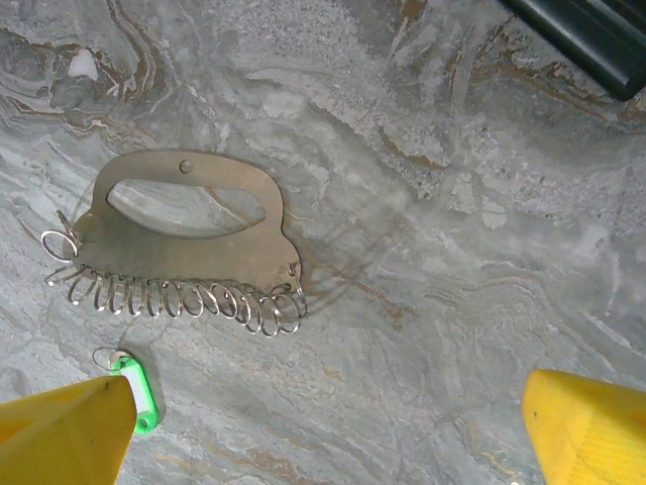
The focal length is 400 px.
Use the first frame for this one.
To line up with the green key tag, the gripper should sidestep left.
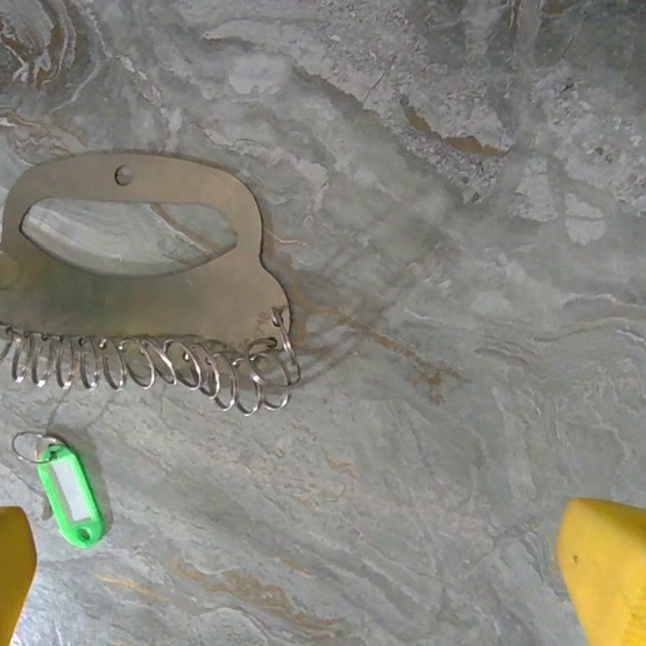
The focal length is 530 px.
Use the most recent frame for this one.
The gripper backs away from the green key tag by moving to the right.
